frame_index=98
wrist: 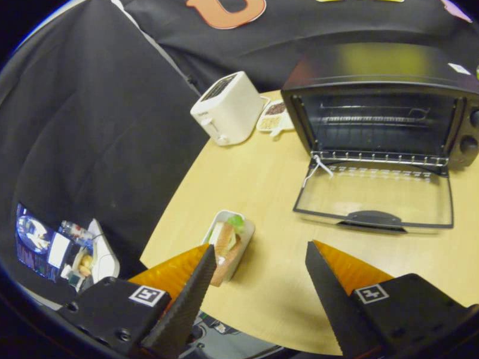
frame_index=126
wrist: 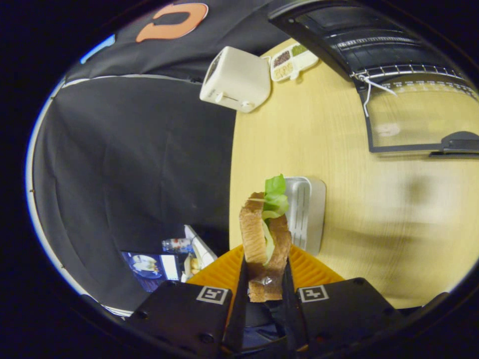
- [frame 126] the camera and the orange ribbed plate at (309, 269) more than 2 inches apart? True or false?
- True.
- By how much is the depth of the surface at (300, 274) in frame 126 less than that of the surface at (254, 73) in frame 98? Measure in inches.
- 22.6 inches.
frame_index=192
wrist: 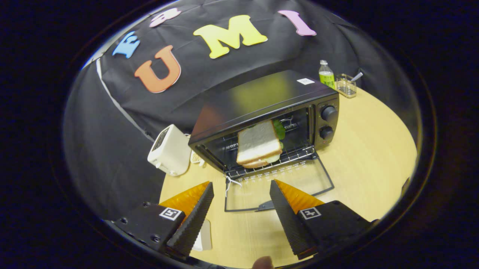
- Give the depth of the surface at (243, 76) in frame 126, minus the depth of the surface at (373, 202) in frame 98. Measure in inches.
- 1.6 inches.
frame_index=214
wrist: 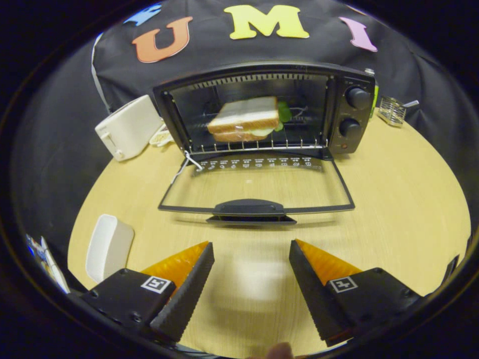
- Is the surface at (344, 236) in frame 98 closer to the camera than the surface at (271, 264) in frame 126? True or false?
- False.
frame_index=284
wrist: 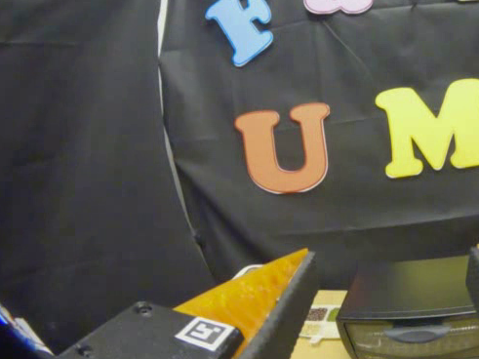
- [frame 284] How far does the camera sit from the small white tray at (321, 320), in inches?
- Approx. 29.9 inches.
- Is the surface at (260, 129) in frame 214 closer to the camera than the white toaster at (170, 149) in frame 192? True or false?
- True.
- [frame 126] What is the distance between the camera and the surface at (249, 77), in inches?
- Approx. 11.9 inches.
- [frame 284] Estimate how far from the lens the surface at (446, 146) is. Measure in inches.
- Approx. 28.3 inches.
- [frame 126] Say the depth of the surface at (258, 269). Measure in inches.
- Approx. 3.8 inches.
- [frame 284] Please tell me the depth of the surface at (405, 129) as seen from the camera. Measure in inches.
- Approx. 30.3 inches.
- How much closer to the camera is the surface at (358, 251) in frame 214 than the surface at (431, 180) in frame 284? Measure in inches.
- 24.2 inches.
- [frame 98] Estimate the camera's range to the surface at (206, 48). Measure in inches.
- Approx. 23.3 inches.
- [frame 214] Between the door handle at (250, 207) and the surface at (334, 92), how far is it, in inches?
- Approx. 8.9 inches.
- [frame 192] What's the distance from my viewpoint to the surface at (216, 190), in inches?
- Approx. 13.2 inches.
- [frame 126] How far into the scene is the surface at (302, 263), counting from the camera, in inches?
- Approx. 3.5 inches.
